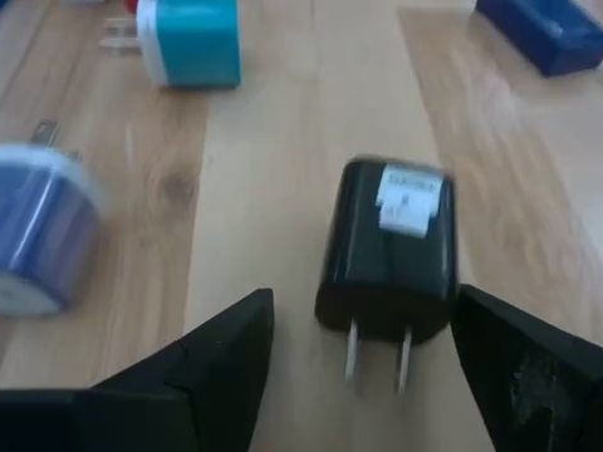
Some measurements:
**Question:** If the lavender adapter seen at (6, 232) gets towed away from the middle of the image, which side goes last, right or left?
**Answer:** right

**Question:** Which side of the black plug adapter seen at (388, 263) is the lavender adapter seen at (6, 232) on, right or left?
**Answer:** left

